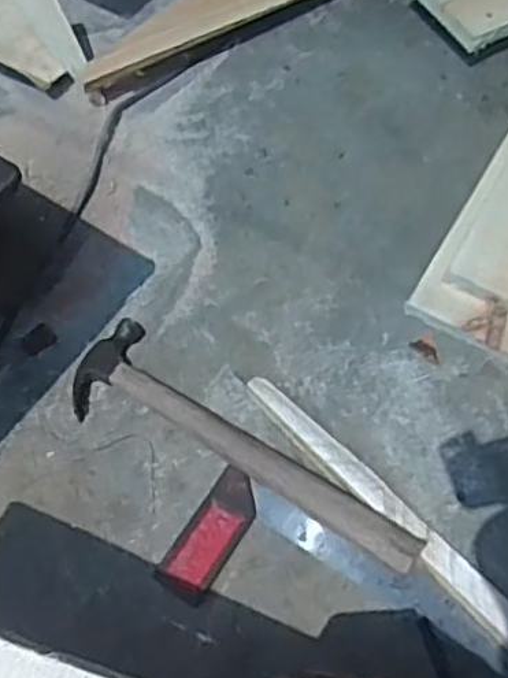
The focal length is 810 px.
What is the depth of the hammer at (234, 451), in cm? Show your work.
Opposite edges: (98, 340), (401, 571)
True size across the view: about 31.6 cm
Size in the image = sqrt((401 - 98)^2 + (571 - 340)^2) = 381 px
Depth = focal length * true size / size in the image = 810 * 31.6 / 381 = 67.2 cm
